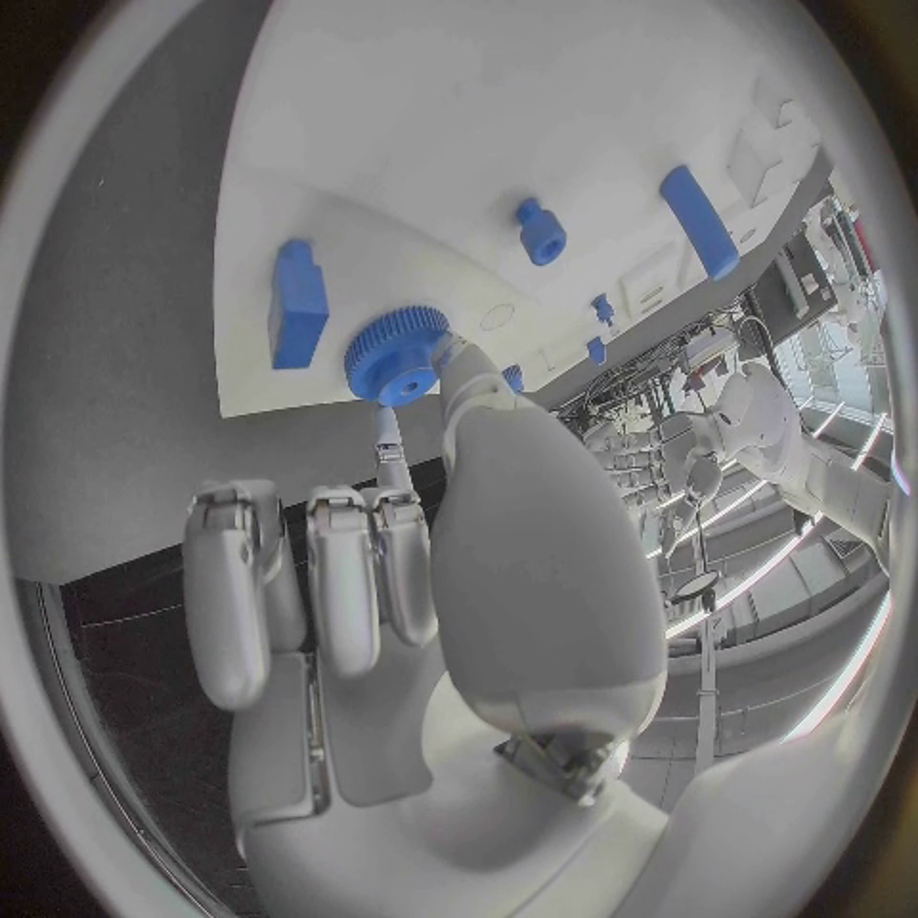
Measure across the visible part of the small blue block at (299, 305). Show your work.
Physical size ~ 3.2 cm
Opposite edges: (299, 240), (299, 368)
Apparent size = 368 - 240 = 128 px
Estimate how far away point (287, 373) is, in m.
0.108
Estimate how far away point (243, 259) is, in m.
0.052
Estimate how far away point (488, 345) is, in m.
0.180
